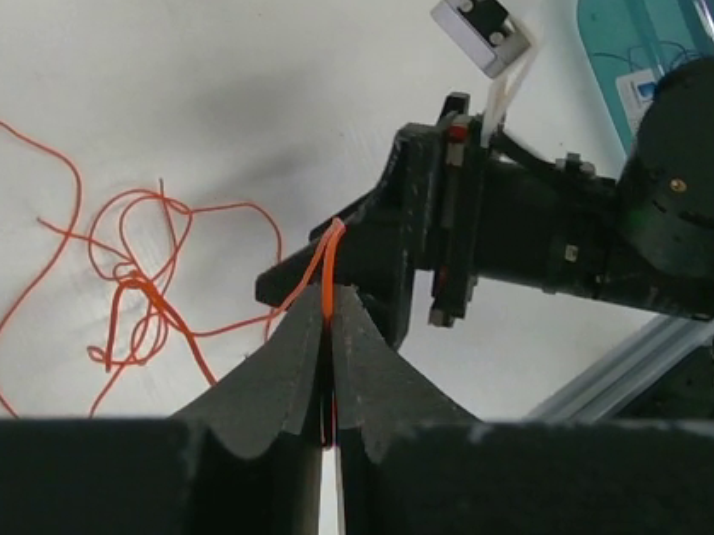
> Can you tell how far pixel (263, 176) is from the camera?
Seen from the camera, pixel (263, 176) lies at a depth of 44.6 cm.
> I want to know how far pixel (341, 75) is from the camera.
Measured from the camera, pixel (341, 75) is 47.8 cm away.
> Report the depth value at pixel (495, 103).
Looking through the camera, pixel (495, 103) is about 28.8 cm away.
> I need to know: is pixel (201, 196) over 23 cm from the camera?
yes
